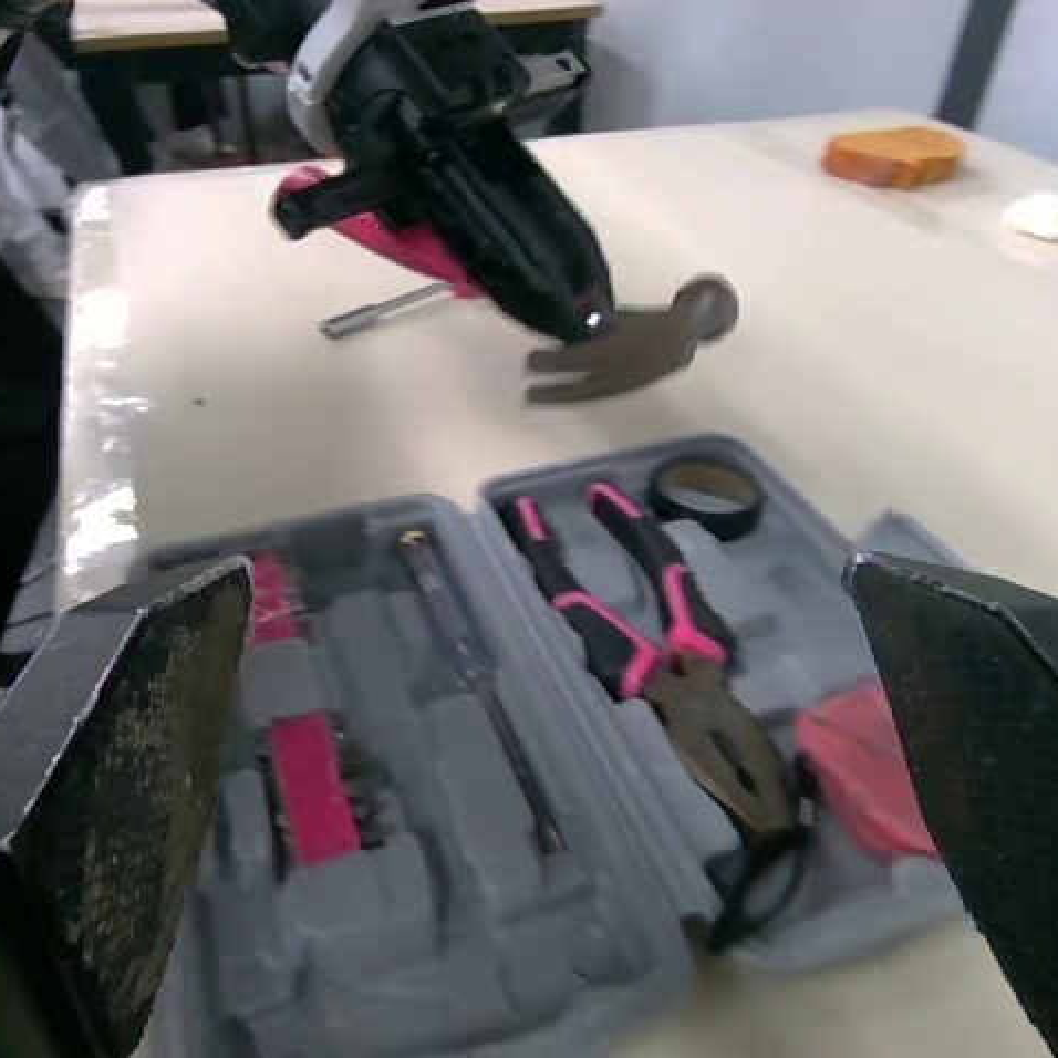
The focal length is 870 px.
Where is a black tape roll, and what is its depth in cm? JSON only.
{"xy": [700, 488], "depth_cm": 33.5}
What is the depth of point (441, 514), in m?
0.318
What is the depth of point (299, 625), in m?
0.287
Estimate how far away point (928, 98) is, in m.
0.835
